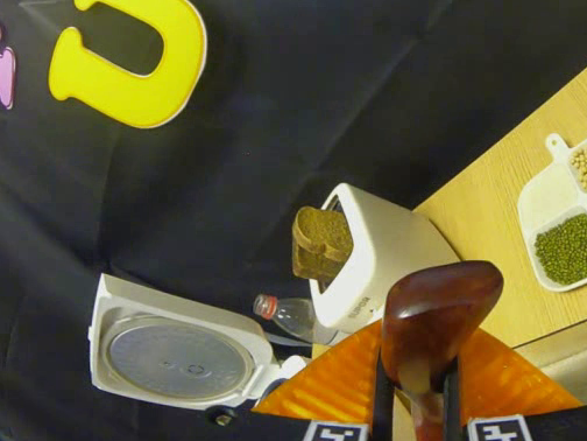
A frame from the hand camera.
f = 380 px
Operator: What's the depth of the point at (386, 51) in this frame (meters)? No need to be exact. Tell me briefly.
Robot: The point at (386, 51) sits about 0.47 metres away.
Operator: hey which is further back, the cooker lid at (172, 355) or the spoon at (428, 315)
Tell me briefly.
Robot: That would be the cooker lid.
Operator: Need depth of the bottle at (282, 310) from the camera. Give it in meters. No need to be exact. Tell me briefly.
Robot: It's roughly 0.43 metres from the lens.
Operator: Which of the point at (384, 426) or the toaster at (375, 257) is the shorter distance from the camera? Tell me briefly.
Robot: The point at (384, 426) is closer.
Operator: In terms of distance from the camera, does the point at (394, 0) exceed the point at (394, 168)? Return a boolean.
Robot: False
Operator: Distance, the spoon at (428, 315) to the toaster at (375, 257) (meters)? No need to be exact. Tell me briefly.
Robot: Just about 0.27 metres.
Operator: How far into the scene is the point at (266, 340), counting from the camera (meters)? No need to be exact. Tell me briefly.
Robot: Roughly 0.43 metres from the viewpoint.
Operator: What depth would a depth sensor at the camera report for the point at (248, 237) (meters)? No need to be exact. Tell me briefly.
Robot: It's 0.82 metres away.
